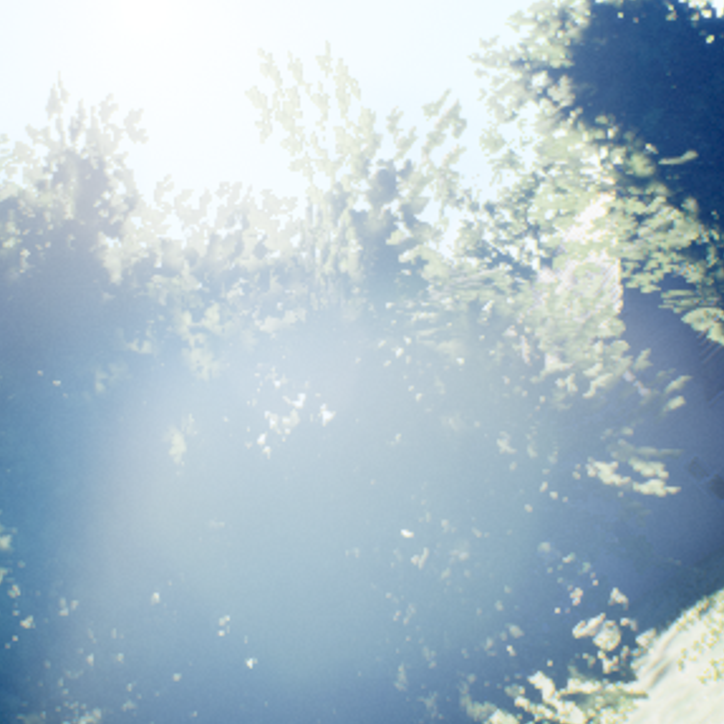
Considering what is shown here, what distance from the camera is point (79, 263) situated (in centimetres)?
496

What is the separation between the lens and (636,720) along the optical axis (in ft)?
56.9

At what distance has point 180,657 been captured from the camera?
4.53 m

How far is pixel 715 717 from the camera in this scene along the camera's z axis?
45.8ft

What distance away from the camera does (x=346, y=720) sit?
4262 mm

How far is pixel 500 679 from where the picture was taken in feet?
13.9

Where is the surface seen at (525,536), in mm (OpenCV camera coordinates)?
(763, 822, 4190)

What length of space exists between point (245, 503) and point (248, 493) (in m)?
0.35

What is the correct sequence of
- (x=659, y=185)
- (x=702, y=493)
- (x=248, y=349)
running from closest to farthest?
(x=248, y=349)
(x=659, y=185)
(x=702, y=493)

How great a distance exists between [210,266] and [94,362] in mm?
1999

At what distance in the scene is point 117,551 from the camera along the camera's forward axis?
4449mm

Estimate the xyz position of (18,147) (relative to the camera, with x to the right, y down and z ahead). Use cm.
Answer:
(-266, -166, 581)

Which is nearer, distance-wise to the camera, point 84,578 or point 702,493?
point 84,578

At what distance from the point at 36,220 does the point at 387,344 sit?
94.4 inches

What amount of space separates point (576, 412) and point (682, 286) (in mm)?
26113

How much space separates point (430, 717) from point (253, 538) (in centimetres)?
131

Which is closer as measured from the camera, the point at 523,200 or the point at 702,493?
the point at 702,493

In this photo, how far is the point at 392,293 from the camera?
4853 millimetres

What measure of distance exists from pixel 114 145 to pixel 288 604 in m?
3.70

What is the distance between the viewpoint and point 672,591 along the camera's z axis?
27.8 meters

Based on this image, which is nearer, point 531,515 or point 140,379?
point 531,515

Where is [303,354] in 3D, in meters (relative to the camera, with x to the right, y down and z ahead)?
(-0.34, -0.06, 4.42)

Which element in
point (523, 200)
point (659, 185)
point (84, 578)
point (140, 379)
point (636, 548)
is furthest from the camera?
point (523, 200)
